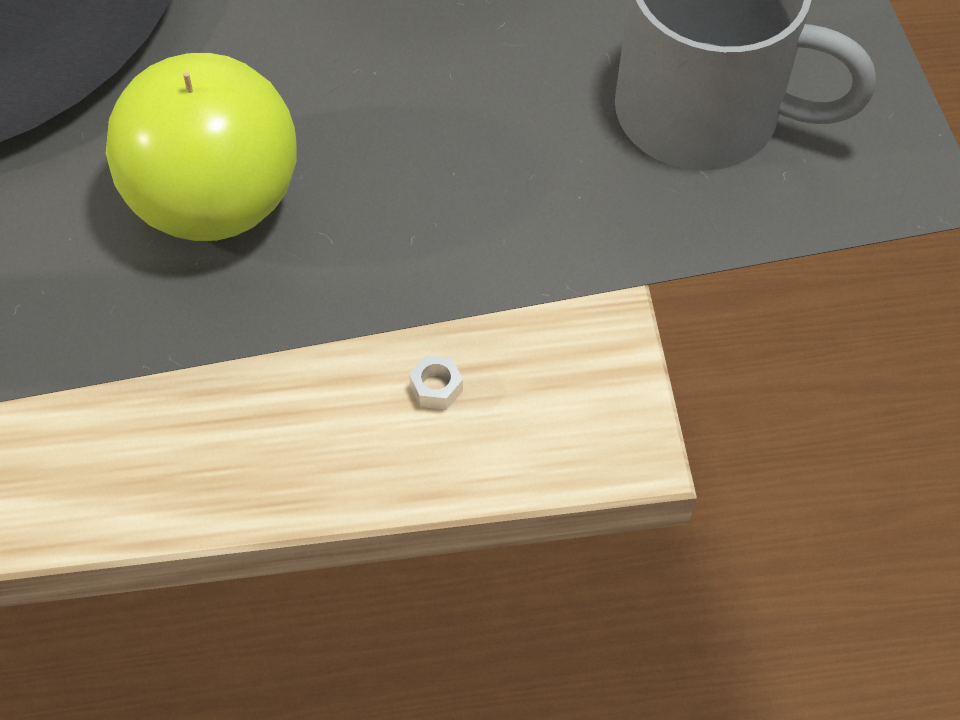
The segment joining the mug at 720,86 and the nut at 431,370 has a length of 0.17 m.
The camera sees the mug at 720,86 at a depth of 0.66 m.
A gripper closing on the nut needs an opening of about 0.02 m.
